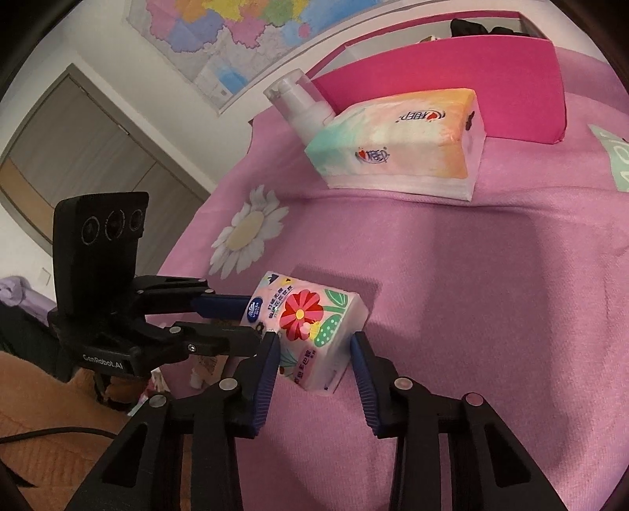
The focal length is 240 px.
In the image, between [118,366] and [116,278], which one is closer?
[118,366]

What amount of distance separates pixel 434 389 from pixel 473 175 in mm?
129

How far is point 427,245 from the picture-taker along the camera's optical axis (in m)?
0.134

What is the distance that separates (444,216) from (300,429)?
0.510 ft

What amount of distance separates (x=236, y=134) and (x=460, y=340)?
2.973 feet

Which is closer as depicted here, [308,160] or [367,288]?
[367,288]

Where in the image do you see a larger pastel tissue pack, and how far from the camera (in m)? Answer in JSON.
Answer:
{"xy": [401, 146], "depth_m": 0.122}

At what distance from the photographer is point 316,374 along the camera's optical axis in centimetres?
10.9

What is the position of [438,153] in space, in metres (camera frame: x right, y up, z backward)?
(0.068, 0.069, -0.109)

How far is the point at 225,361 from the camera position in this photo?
172 millimetres

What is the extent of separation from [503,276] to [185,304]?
0.705 ft

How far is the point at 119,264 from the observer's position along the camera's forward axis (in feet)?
0.466

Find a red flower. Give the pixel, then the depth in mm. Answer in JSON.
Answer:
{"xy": [300, 314], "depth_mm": 123}

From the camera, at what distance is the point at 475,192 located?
0.416ft

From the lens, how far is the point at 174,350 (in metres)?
0.111

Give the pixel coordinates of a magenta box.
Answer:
(464,79)

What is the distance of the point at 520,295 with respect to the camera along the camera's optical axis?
86 millimetres

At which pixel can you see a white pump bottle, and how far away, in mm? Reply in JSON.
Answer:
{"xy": [301, 104], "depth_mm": 180}

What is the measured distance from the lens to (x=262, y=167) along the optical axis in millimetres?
385

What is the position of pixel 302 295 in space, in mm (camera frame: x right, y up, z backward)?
(-7, -10, -128)

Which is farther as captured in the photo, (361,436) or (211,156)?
(211,156)
